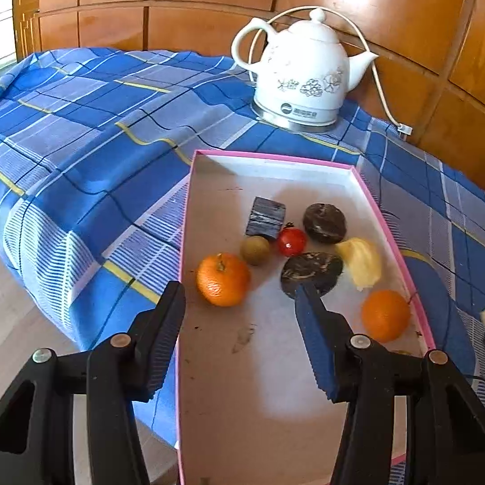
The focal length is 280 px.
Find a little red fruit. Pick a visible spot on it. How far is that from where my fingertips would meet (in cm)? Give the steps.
Where the fingertips would meet: pixel (238, 287), depth ~ 13.1 cm
Little red fruit: pixel (291, 241), depth ~ 22.3 cm
Ahead = object depth - fingertip depth = 22.3 - 13.1 = 9.2 cm
Right of the fingertips ~ 4.4 cm
Down from the fingertips ~ -1.3 cm
Straight-line distance = sqrt(ahead**2 + right**2 + down**2) = sqrt(9.2**2 + 4.4**2 + (-1.3)**2) = 10.3 cm
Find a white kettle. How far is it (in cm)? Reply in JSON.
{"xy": [302, 75], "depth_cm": 35.4}
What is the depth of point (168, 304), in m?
0.10
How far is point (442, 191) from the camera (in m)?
0.38
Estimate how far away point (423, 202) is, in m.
0.34
